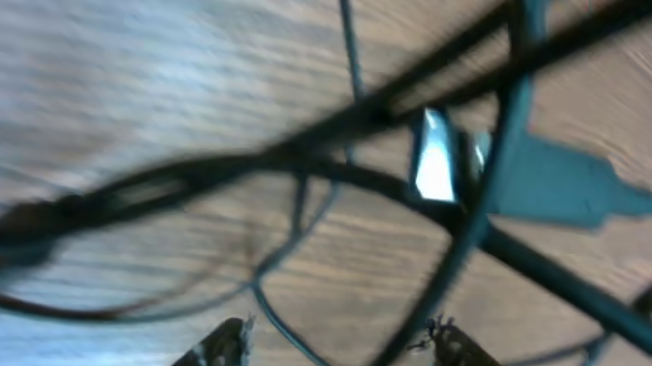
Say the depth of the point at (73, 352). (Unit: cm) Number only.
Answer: 19.1
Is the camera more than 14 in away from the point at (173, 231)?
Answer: No
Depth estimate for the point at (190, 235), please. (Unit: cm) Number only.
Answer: 21.0
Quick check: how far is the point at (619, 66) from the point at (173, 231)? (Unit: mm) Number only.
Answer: 437
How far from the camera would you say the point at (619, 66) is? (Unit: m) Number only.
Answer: 0.395
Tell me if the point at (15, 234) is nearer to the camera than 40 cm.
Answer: Yes
